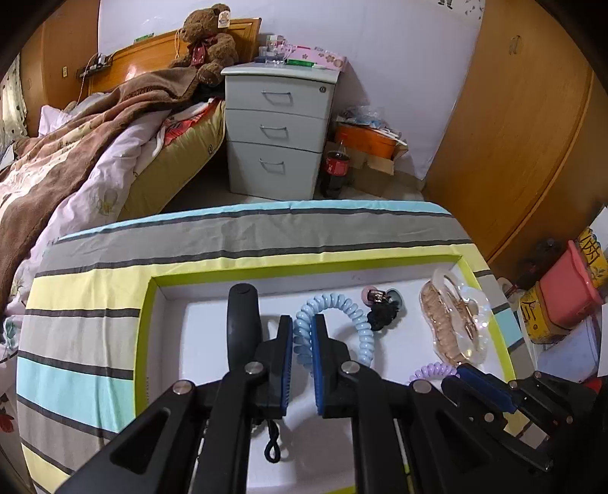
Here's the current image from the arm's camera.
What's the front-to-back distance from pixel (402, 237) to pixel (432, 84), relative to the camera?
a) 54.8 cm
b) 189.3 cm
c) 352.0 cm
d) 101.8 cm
a
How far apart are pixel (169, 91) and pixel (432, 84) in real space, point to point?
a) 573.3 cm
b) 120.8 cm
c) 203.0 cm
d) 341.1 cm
b
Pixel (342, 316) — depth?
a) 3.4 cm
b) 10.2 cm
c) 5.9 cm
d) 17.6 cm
d
